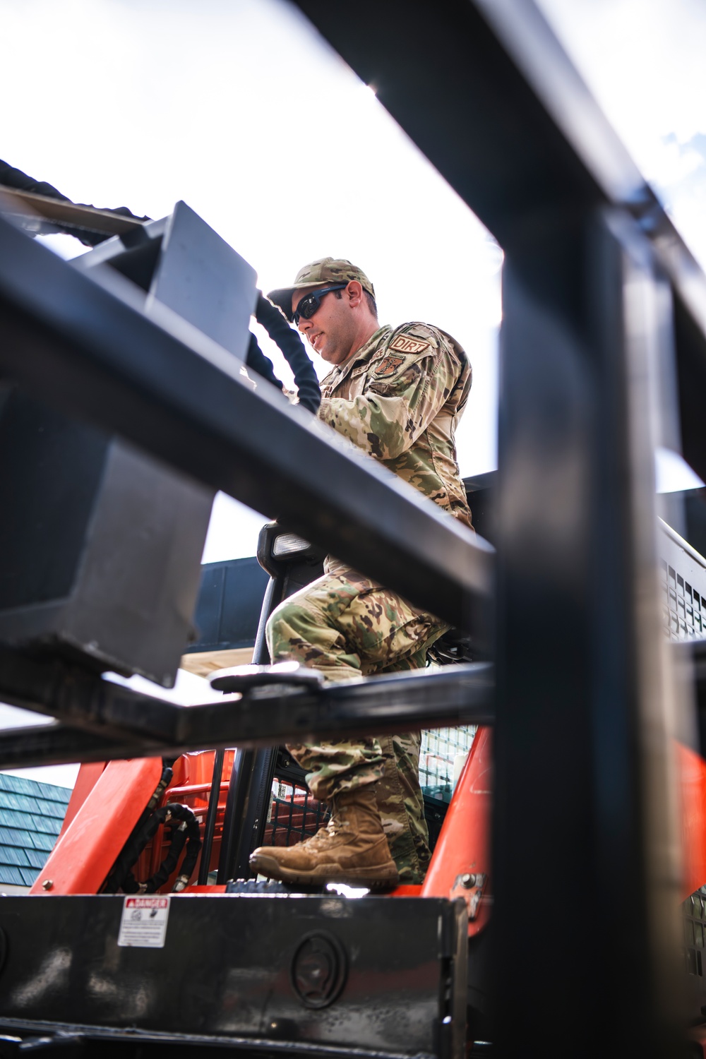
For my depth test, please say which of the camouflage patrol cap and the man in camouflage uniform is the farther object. The camouflage patrol cap
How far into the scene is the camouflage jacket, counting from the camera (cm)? 385 centimeters
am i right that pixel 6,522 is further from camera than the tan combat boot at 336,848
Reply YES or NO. NO
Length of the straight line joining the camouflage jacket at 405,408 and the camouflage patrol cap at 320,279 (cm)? 82 centimeters
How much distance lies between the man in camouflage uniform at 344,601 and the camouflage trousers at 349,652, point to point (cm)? 14 centimeters
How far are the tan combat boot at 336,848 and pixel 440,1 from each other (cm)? 213 centimeters
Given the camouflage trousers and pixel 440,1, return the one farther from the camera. The camouflage trousers
